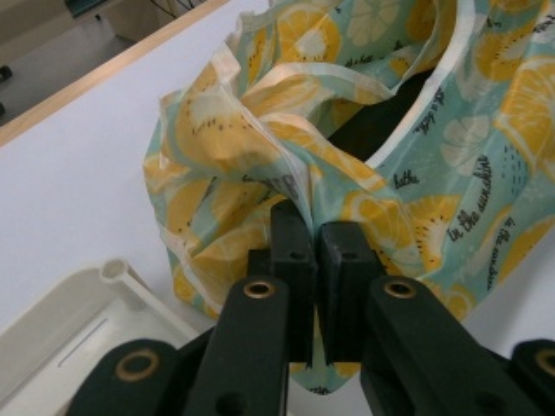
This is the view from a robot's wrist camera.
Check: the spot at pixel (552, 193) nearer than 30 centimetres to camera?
Yes.
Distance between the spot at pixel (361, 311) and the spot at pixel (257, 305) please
2.7 centimetres.
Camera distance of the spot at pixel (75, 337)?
22.3 centimetres.
